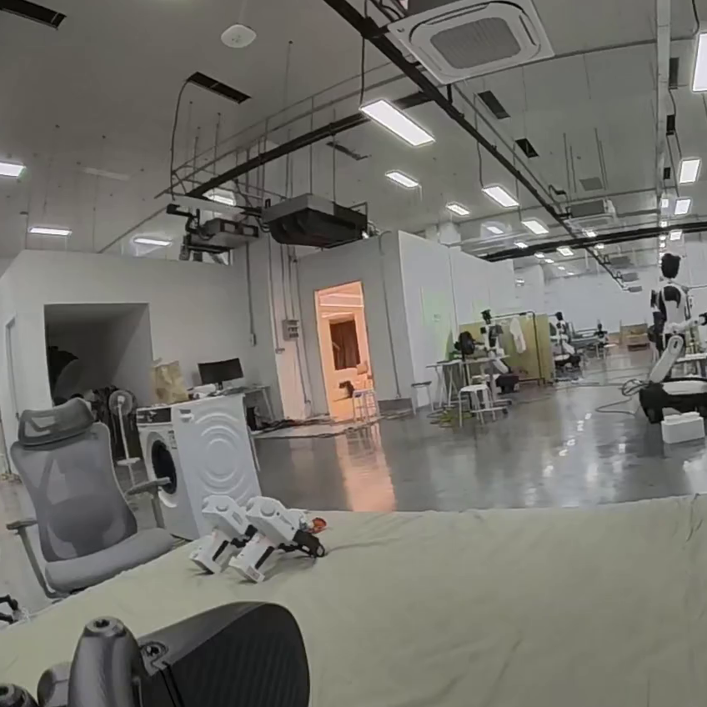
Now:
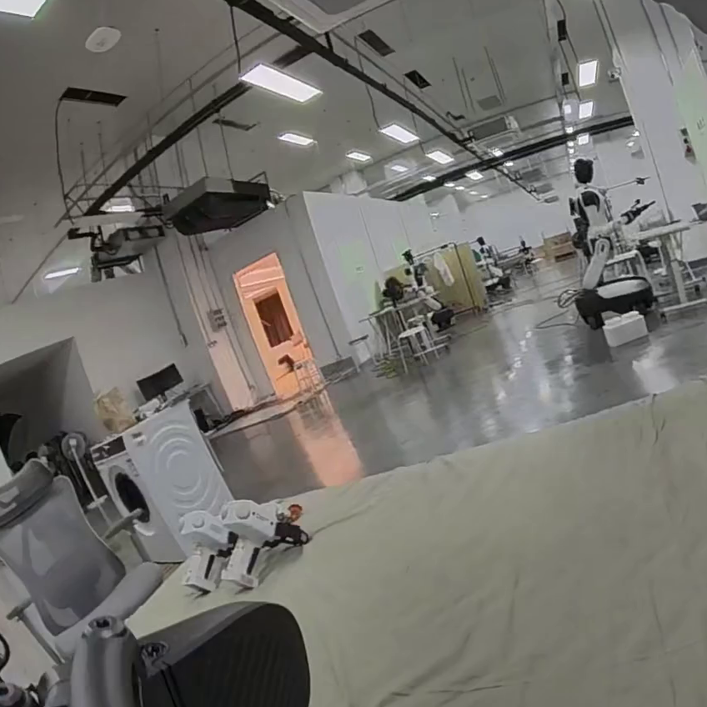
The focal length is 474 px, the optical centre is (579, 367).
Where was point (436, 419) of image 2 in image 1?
[479, 477]
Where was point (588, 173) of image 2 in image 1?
[674, 269]
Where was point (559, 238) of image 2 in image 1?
[635, 328]
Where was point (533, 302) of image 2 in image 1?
[598, 385]
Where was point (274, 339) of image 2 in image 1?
[340, 363]
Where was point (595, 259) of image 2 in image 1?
[666, 354]
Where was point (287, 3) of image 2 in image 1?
[416, 48]
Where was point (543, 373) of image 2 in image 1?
[593, 455]
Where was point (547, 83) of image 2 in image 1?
[649, 175]
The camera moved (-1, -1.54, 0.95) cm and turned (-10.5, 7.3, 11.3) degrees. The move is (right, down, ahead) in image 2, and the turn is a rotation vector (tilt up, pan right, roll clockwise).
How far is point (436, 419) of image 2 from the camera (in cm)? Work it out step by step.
Match in image 1: (479, 477)
Lens distortion: small
Without the rotation = (479, 477) rotated by (10.5, -7.3, -11.3) degrees = (433, 414)
Disparity in y = 414 - 419 = -5 px, too small to triangulate
Depth ≈ 339.7 cm
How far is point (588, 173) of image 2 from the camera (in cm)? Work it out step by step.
Match in image 1: (674, 269)
Lens distortion: too large to triangulate
Depth ≈ 413.0 cm
